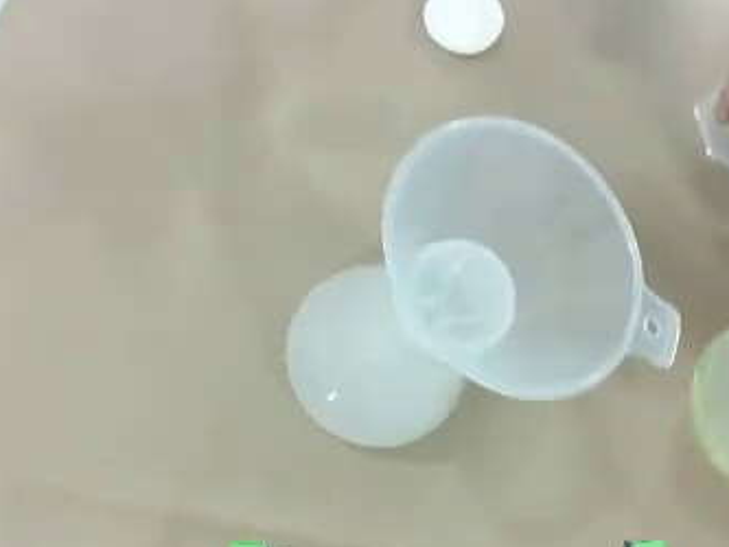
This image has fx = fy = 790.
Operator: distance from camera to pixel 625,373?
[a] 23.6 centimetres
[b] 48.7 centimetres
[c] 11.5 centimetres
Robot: b
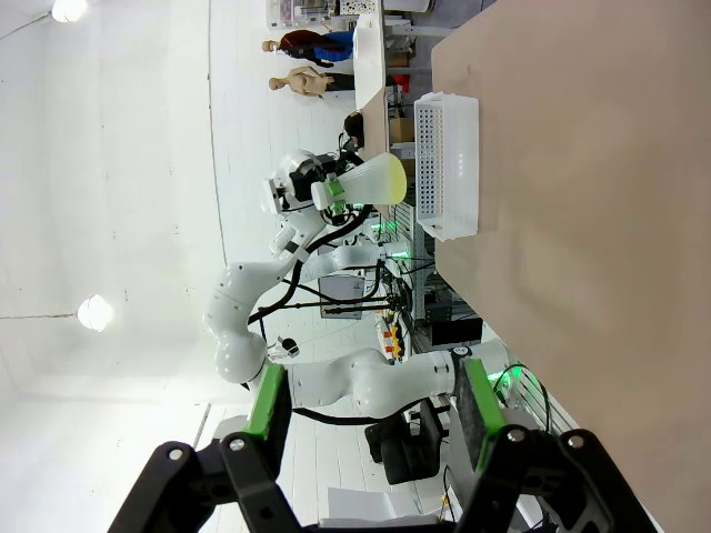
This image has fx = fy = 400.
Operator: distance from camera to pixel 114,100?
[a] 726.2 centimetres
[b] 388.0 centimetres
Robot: b
